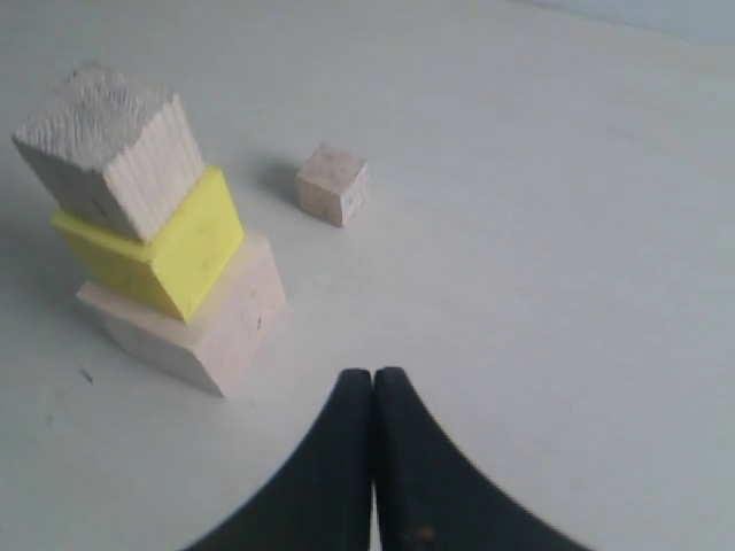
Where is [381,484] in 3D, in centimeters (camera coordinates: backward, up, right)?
(-9.4, -3.8, 0.3)

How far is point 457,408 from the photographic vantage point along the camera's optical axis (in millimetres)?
358

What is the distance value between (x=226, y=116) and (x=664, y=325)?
389 millimetres

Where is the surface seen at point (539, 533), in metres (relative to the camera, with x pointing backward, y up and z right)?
(-0.061, -0.030, 0.019)

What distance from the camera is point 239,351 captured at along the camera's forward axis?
36.1 centimetres

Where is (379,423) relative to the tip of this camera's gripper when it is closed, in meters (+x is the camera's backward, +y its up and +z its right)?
(0.028, 0.006, 0.001)

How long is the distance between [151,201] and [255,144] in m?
0.247

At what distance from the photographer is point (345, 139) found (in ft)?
1.602

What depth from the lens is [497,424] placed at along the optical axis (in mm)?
351

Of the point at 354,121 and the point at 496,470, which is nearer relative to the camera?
the point at 496,470

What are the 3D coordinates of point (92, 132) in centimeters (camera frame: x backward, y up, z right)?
(-23.4, 5.0, -11.2)

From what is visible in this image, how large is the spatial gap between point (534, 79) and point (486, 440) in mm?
329

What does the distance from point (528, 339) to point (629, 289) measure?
83 mm

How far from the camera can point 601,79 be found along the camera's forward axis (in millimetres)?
510

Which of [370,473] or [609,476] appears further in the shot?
[609,476]

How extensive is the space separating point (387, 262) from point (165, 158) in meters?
0.202

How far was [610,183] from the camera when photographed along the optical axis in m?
0.448

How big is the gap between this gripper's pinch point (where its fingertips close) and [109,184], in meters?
0.163

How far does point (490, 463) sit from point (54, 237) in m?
0.365

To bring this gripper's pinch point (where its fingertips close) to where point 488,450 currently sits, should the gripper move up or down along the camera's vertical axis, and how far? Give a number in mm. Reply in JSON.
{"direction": "down", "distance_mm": 85}

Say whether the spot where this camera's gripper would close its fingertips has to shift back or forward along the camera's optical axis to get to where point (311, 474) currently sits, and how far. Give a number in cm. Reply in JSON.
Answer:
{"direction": "back", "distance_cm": 4.4}

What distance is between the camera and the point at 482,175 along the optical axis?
45.9 centimetres

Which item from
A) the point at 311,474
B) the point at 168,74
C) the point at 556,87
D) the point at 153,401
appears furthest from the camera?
the point at 168,74

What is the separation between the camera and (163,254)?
0.268 m

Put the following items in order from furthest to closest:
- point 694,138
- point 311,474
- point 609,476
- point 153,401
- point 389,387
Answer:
point 694,138 → point 153,401 → point 609,476 → point 389,387 → point 311,474

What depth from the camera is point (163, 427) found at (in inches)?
14.26

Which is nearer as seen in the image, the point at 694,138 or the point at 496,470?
the point at 496,470
